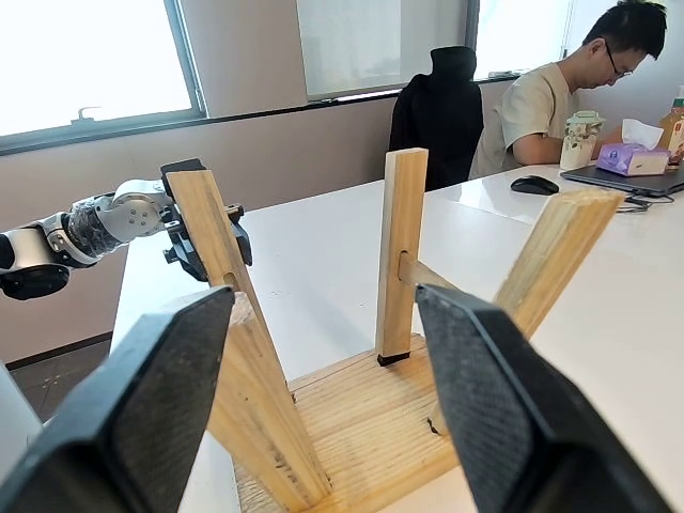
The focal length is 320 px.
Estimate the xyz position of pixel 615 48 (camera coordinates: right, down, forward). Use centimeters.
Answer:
(81.4, -66.1, 92.7)

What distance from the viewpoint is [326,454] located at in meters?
0.27

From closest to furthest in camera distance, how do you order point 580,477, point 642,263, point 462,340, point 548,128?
point 580,477, point 462,340, point 642,263, point 548,128

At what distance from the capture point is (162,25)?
120.6 cm

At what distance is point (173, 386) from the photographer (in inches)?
2.74

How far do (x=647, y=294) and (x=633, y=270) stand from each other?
0.06m

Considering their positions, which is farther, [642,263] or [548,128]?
[548,128]

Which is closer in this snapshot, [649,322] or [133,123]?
[649,322]

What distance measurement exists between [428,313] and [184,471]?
0.07 metres

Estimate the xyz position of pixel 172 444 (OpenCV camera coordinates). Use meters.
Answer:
(-0.035, 0.036, 0.069)

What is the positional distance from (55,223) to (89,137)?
1071 mm

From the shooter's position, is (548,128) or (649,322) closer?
(649,322)

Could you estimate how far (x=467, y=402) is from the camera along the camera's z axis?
0.07 meters

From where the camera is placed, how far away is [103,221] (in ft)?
1.20

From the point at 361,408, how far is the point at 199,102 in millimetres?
1427

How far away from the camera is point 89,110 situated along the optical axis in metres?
1.21

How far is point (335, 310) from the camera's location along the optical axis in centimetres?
46.6

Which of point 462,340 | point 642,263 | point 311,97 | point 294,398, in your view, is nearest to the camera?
point 462,340

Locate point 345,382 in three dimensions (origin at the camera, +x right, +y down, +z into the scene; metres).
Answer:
(0.010, 0.109, 0.330)

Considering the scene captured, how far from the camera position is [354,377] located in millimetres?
333

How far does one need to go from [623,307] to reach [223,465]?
0.49 metres

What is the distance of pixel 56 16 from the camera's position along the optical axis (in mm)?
1066

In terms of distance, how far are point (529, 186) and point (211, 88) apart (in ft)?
3.92
